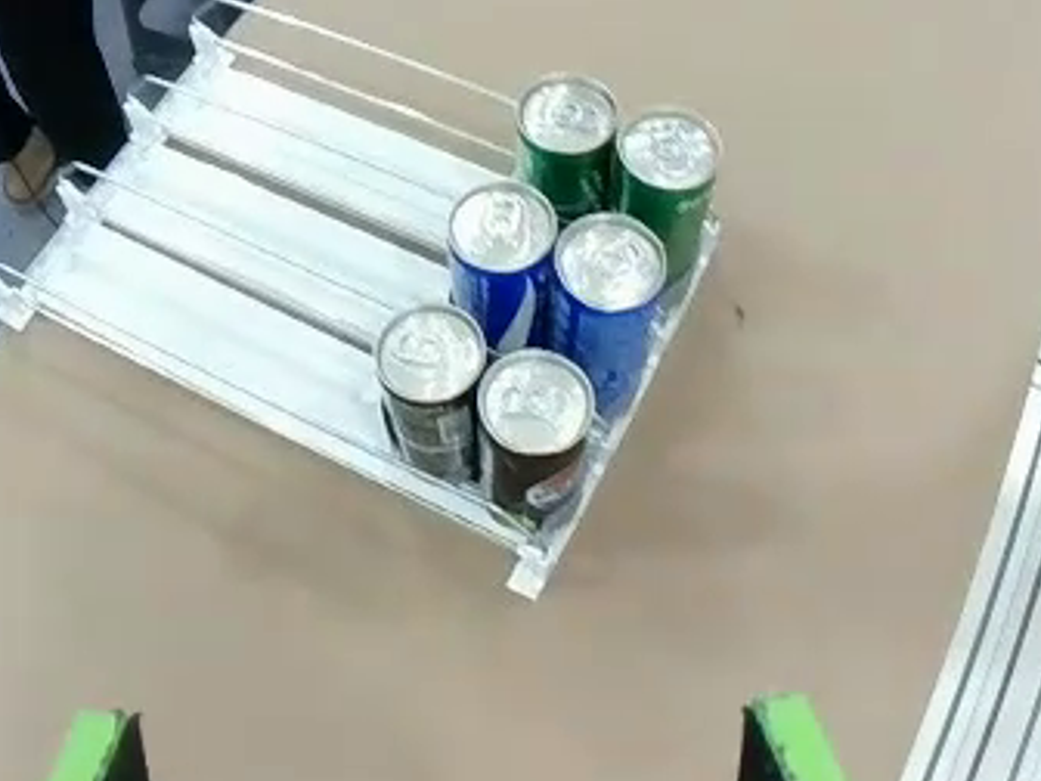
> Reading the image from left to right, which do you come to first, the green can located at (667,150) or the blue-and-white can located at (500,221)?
the blue-and-white can
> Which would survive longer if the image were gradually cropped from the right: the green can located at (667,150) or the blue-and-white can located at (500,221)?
the blue-and-white can
